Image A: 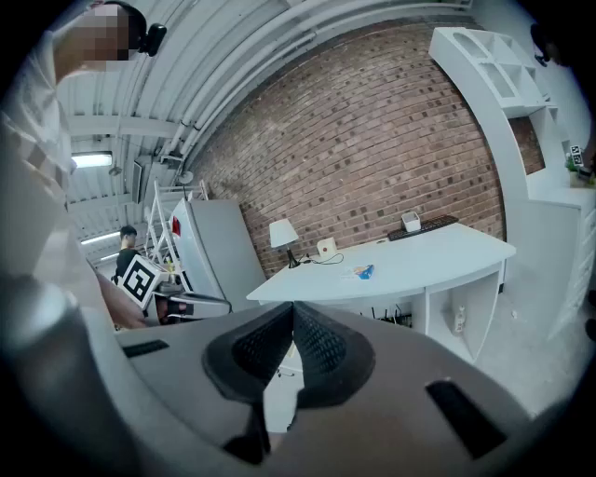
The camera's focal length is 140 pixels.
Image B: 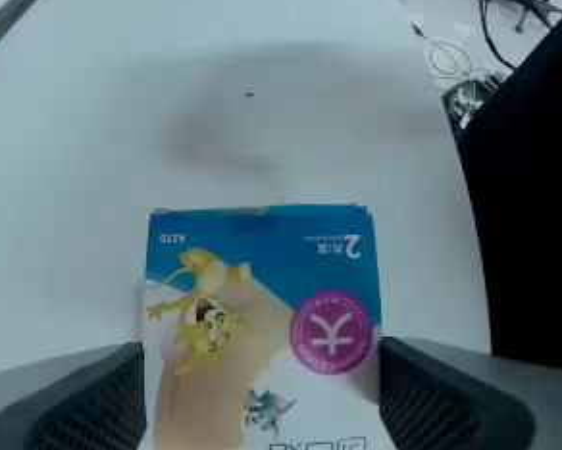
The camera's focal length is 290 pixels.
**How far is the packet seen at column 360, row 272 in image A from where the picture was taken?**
53.3 centimeters.

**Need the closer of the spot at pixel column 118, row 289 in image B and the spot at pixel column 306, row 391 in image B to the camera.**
The spot at pixel column 306, row 391 in image B sits closer.

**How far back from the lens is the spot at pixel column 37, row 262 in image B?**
15.1 centimeters or so.

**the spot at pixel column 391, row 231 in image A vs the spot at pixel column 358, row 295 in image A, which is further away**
That's the spot at pixel column 391, row 231 in image A.

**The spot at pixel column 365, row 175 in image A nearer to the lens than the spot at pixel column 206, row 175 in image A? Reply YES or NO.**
YES.

